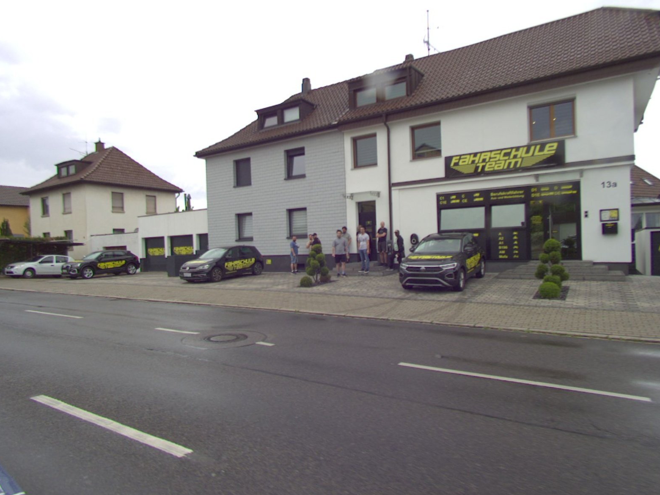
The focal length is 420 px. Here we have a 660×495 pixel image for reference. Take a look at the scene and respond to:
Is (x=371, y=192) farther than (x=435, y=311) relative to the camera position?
Yes

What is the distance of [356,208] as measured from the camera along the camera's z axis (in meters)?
18.8

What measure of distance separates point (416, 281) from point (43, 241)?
27.4 meters

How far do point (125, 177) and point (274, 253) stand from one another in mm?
19872

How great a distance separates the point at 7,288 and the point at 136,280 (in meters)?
6.19

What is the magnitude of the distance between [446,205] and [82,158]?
3550 cm

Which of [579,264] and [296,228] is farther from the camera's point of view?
[296,228]

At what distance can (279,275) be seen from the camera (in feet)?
63.7

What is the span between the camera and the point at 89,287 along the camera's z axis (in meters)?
18.2

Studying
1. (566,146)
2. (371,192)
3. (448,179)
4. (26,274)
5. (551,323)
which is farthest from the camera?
(26,274)

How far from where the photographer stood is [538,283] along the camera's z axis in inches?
490

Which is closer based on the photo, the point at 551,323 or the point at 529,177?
the point at 551,323

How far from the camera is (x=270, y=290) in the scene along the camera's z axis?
14157 millimetres

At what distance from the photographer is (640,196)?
13.4 m

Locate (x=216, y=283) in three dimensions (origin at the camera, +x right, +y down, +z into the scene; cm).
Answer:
(-472, 145, 1736)

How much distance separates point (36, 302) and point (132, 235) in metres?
15.0

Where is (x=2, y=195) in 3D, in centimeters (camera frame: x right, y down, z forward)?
(-3838, -596, 4827)

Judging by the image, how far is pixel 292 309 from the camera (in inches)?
427

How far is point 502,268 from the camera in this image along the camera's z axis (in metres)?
15.6

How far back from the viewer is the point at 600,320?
811 centimetres

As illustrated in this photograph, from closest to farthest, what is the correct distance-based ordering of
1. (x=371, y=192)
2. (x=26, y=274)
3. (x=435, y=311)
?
(x=435, y=311) → (x=371, y=192) → (x=26, y=274)

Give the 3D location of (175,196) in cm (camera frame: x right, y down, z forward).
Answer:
(-1393, -443, 3758)

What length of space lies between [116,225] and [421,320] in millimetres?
30533
